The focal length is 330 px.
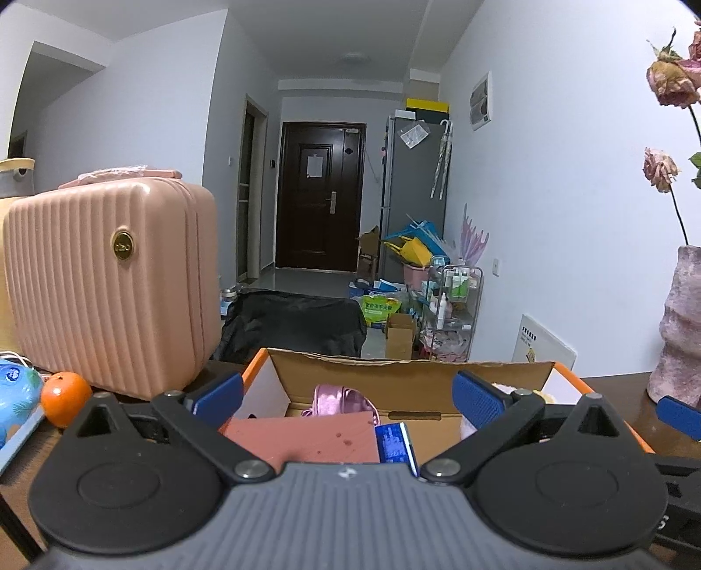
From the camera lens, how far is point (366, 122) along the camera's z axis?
4.180m

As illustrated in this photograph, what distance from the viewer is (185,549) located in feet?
0.112

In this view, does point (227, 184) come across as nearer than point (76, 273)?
No

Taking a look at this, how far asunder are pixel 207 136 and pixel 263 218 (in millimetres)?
1801

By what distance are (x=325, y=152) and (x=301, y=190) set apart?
0.650 m

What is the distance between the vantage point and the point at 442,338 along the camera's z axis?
77.17 inches

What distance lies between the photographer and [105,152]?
2.189 metres

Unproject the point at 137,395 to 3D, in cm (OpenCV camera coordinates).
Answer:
(-22.7, 11.0, 28.7)

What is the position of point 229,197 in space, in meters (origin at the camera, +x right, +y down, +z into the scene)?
(-1.162, -0.933, 2.968)

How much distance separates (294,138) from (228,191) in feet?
6.252

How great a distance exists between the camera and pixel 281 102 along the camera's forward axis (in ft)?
13.444

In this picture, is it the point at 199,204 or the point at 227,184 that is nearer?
the point at 199,204

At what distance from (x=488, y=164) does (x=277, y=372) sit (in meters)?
1.907

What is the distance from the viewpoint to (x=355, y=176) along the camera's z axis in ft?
14.523

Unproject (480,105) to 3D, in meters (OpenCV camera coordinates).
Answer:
(0.859, -1.216, 1.757)

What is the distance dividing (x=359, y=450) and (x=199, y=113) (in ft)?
9.092

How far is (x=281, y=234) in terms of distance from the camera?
183.95 inches

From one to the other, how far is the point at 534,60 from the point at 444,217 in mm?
1797

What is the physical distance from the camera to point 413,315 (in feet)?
7.773

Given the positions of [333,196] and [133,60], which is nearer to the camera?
[133,60]

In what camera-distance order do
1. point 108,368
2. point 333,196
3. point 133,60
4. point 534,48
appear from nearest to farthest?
point 108,368 < point 534,48 < point 133,60 < point 333,196

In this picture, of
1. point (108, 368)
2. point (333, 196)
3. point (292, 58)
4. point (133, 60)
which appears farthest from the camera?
point (333, 196)

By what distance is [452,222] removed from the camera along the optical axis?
99.30 inches
